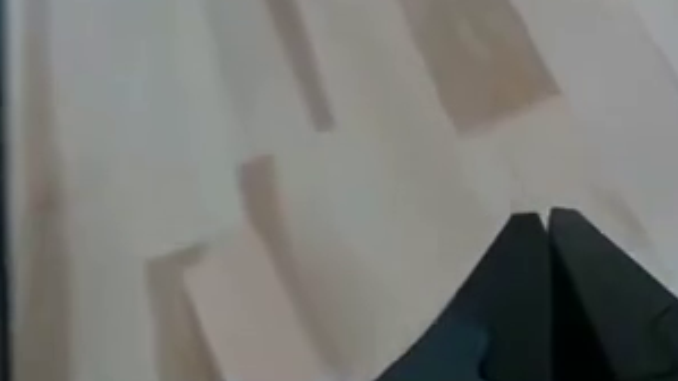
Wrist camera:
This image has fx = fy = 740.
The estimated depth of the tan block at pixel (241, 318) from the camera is twenty-eight centimetres.
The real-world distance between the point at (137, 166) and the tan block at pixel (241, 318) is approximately nine centimetres.
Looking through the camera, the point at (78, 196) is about thirty-four centimetres away.
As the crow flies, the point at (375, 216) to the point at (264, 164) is six centimetres.
